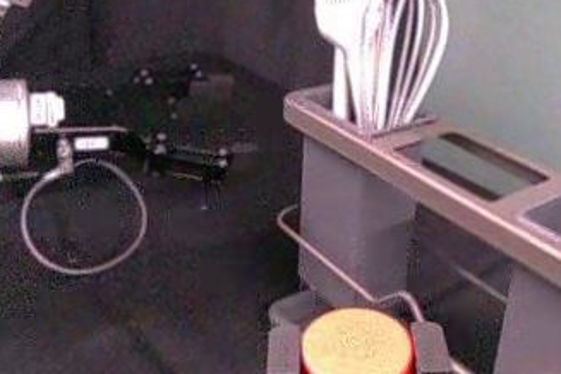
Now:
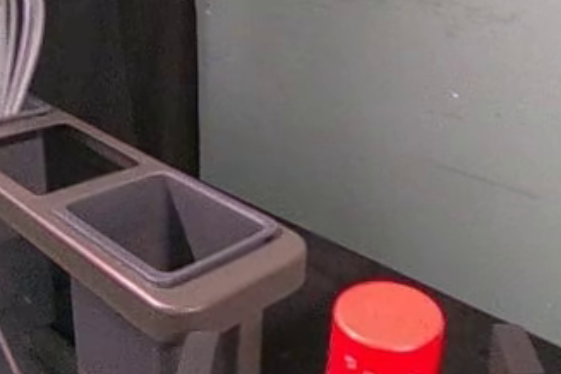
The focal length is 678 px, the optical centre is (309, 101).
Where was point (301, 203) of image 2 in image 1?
hidden
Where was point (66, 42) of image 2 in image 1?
[300, 29]
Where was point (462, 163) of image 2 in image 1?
out of view
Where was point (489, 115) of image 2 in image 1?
out of view
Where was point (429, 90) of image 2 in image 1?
out of view
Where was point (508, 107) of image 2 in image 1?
out of view
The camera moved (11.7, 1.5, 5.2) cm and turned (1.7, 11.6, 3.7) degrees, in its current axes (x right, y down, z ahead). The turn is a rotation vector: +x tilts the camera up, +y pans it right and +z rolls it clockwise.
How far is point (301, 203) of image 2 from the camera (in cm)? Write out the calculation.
In image 1: hidden, so can't triangulate
Depth by eye ≈ 97.2 cm
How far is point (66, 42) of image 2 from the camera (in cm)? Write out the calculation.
In image 1: (300, 29)
Lens distortion: small
Without the rotation = (300, 29) rotated by (-1.7, -11.6, -3.7) degrees = (157, 53)
Shift in x = 157 − 66 = 91 px
Pixels from centre = 157 − 309 = -152 px
Depth = (focal length × move right − pixels from centre × move ahead) / shift = (678 × 11.7 − (-152) × 5.2) / 91 = (7932.6 − (-790.4)) / 91 = 8723 / 91 = 95.9 cm
